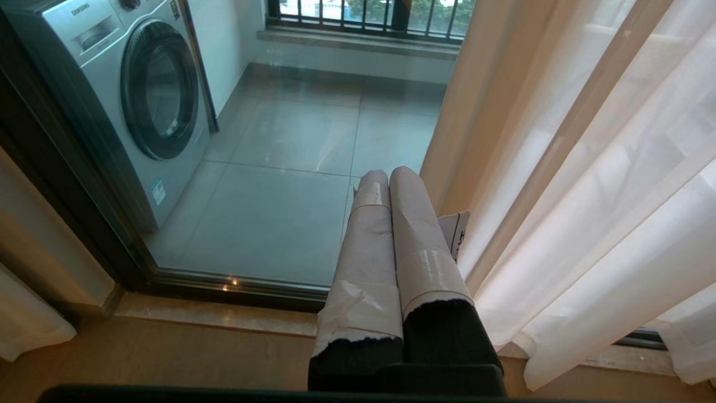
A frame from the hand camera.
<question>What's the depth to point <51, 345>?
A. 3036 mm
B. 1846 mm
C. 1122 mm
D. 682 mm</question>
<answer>C</answer>
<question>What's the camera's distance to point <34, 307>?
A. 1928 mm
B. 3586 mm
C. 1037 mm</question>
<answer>C</answer>
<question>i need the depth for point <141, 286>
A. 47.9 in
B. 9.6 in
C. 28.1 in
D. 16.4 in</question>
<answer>A</answer>
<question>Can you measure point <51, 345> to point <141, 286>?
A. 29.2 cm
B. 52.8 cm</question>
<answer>A</answer>
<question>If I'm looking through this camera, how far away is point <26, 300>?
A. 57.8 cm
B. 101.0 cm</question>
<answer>B</answer>
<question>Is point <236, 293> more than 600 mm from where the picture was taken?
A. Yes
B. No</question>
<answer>A</answer>
